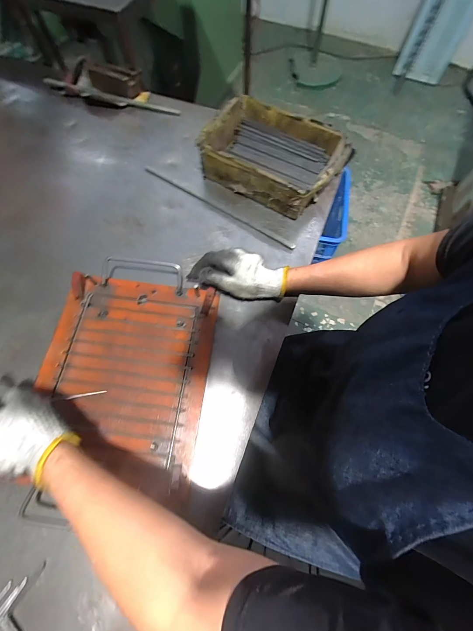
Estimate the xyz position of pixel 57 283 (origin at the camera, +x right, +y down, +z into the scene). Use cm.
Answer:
(-31.2, -5.6, 47.4)

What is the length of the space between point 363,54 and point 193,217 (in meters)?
2.189

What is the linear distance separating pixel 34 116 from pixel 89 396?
72.7 cm

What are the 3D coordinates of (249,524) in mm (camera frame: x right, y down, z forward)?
(24, 374, 489)

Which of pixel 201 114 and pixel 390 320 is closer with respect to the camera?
pixel 390 320

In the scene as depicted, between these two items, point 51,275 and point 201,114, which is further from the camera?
point 201,114

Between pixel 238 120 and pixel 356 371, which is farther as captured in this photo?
pixel 238 120

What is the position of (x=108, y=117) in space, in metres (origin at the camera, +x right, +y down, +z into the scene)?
(-0.309, -0.477, 0.657)

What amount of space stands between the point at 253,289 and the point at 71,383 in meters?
0.303

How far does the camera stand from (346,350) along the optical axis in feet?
1.105

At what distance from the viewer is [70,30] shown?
1108mm

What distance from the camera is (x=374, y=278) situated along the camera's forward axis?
0.400 metres

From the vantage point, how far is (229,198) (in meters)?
0.557

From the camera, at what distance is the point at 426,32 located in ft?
4.788

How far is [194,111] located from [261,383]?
2.183 ft

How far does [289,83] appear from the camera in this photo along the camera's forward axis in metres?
1.760

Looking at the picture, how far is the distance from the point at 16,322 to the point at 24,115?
0.574 metres

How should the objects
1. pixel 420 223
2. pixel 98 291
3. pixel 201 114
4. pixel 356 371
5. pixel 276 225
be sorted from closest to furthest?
pixel 356 371 → pixel 98 291 → pixel 276 225 → pixel 201 114 → pixel 420 223

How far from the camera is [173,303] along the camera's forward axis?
0.455 metres

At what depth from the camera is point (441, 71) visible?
1.599 m

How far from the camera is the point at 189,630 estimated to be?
0.177 metres

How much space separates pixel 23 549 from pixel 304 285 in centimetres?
51.0

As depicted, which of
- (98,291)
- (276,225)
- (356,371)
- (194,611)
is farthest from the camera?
(276,225)
